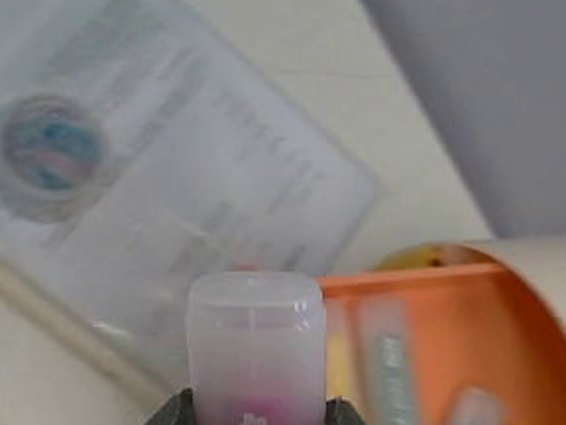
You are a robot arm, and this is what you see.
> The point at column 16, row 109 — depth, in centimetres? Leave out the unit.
48.6
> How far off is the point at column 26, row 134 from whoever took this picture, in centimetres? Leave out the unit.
43.6
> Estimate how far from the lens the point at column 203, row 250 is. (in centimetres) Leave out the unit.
50.7
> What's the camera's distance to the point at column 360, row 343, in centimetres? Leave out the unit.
32.4
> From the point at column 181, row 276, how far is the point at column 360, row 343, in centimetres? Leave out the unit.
19.8
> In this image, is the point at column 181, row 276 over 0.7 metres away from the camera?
No
